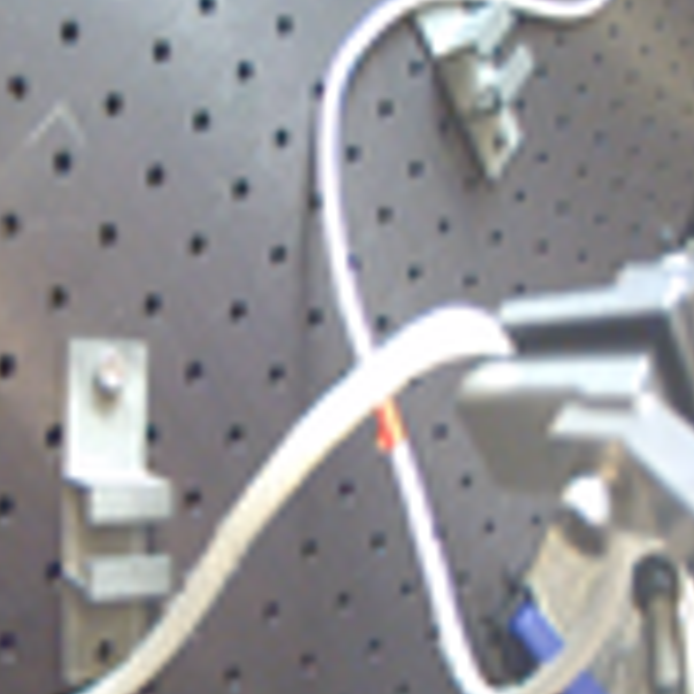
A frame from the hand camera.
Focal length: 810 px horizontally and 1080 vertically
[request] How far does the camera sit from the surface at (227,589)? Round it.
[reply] 0.30 meters
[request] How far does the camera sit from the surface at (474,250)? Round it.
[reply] 0.38 meters
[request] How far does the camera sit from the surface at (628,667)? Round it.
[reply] 0.74 meters
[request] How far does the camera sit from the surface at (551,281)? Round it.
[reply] 0.41 meters
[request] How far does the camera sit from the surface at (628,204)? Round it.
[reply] 0.46 meters
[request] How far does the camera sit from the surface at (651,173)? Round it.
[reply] 0.48 meters
